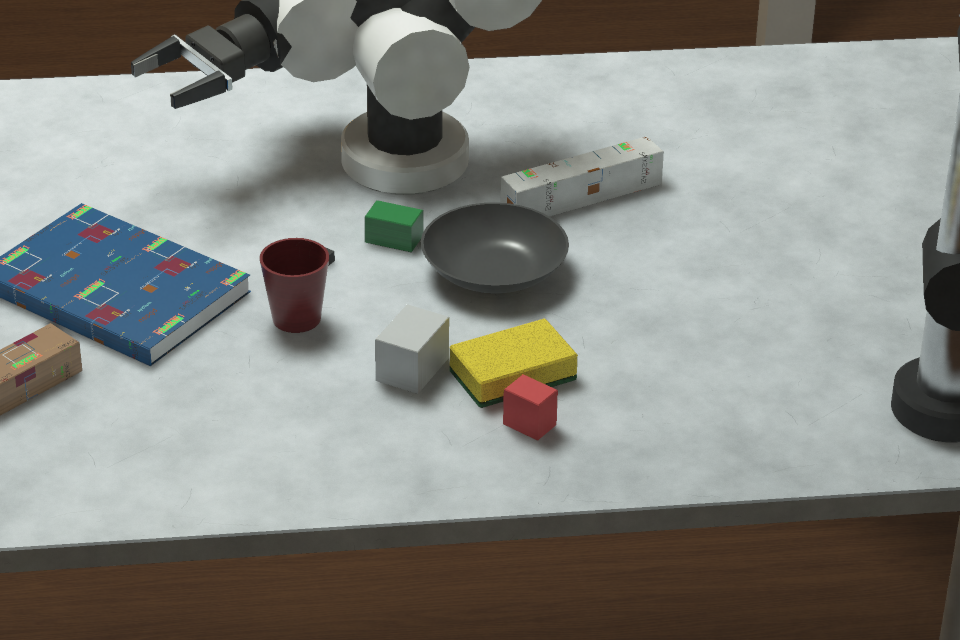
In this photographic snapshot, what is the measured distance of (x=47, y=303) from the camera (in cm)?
251.5

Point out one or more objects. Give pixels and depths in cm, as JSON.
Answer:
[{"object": "cup", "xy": [295, 282], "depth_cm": 246.6}, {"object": "sponge", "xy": [512, 360], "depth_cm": 242.7}]

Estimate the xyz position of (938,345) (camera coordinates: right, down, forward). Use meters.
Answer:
(0.436, 0.024, 2.346)

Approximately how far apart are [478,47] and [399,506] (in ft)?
8.500

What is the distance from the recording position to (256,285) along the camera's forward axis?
2581 millimetres

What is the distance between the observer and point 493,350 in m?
2.440

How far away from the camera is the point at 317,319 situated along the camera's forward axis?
2518mm

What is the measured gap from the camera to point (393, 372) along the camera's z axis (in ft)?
7.977

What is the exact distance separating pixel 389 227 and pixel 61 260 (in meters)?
0.346

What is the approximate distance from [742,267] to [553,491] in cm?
42.9

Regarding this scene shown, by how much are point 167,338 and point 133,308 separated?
0.058 m

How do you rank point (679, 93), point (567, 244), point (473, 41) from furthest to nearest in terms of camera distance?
point (473, 41), point (679, 93), point (567, 244)

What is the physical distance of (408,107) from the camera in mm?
2670

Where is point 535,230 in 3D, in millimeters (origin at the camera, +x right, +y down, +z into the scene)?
(59, -96, 2635)

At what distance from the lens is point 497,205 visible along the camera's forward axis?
264.8 centimetres

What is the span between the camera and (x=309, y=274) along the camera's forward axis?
8.085 feet

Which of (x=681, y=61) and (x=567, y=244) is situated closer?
(x=567, y=244)

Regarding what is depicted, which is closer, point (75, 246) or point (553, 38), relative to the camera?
point (75, 246)
